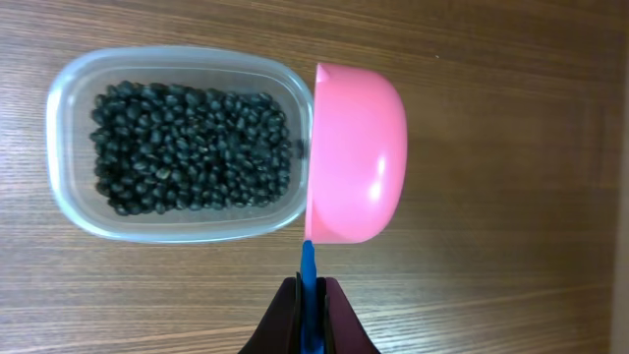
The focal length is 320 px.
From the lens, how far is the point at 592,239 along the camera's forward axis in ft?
1.265

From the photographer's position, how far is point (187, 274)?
272mm

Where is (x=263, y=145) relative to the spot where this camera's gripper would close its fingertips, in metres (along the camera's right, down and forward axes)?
(-0.037, -0.060, 0.157)

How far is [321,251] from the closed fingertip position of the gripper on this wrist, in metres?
0.209

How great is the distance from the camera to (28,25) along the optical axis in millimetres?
235

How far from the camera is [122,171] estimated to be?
21.7cm

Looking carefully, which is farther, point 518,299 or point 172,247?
point 518,299

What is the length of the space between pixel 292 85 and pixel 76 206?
15.0 centimetres

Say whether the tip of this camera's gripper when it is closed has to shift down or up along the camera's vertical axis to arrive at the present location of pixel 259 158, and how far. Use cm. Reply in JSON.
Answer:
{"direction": "up", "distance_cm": 4.9}

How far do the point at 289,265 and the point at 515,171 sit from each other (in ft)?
0.880

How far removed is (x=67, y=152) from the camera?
18.6 centimetres

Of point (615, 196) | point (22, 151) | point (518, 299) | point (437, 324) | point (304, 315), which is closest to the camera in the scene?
point (304, 315)

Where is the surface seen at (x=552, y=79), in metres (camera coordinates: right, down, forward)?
(0.274, -0.110, 0.358)

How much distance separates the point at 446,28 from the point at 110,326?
0.412 metres

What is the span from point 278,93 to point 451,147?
0.647ft

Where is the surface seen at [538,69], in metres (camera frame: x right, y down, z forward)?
(0.253, -0.119, 0.352)

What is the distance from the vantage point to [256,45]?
27.5 cm

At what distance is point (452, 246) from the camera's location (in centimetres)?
33.6

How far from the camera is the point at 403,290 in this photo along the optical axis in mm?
324

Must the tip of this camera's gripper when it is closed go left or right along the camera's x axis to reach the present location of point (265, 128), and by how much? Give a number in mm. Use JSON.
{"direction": "left", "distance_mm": 36}

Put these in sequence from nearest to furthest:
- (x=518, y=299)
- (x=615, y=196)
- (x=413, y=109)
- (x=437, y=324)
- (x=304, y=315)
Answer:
(x=304, y=315) < (x=413, y=109) < (x=437, y=324) < (x=518, y=299) < (x=615, y=196)

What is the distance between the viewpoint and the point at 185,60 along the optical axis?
19.6cm

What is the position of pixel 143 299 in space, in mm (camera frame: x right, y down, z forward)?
(-140, 103, 265)

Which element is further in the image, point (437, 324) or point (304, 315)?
point (437, 324)

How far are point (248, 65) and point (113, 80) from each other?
0.281ft

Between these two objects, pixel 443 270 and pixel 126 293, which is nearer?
pixel 126 293

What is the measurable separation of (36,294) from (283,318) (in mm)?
280
